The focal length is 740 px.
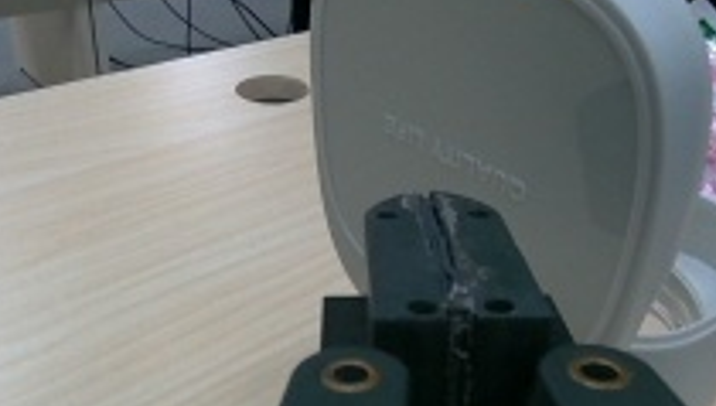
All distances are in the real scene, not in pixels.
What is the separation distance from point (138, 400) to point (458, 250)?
0.198 meters

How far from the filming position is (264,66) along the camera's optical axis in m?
0.537

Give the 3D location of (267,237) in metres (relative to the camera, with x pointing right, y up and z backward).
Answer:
(-0.042, -0.016, -0.349)

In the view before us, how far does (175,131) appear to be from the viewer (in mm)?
439

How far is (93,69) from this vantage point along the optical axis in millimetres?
1717

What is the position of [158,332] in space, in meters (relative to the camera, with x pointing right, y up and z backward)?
(-0.077, -0.050, -0.289)

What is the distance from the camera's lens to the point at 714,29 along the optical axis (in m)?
0.394

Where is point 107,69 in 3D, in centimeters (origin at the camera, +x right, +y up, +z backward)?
(-58.5, 31.1, -173.7)

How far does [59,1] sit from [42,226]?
1.420 m

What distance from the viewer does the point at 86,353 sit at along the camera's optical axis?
0.278 metres

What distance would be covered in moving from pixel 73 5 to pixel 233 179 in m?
1.409

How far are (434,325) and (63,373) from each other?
0.225 m

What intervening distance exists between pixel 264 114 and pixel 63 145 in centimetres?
11.9

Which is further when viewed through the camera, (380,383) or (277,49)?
(277,49)

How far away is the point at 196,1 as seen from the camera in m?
1.803

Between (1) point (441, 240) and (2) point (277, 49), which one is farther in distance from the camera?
(2) point (277, 49)

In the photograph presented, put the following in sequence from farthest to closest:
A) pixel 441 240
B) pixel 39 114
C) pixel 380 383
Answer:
pixel 39 114, pixel 441 240, pixel 380 383

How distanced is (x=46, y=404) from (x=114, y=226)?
111 millimetres

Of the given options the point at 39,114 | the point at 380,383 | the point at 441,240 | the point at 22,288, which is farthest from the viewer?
the point at 39,114

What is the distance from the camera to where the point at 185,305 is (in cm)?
30.5

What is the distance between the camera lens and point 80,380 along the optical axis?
0.874ft

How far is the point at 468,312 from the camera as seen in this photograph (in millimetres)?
81
